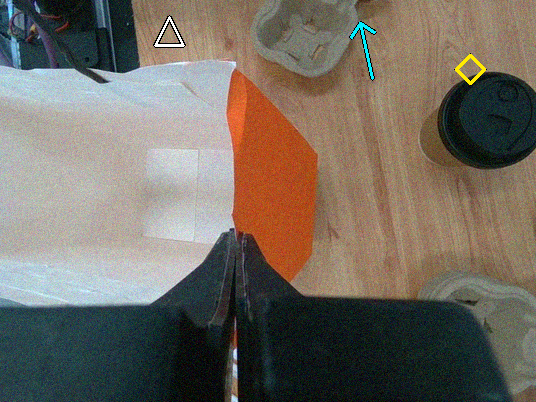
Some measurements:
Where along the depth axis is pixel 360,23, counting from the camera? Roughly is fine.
about 45 cm
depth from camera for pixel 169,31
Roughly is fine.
about 45 cm
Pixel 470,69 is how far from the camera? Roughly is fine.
about 44 cm
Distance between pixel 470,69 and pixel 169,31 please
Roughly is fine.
about 37 cm
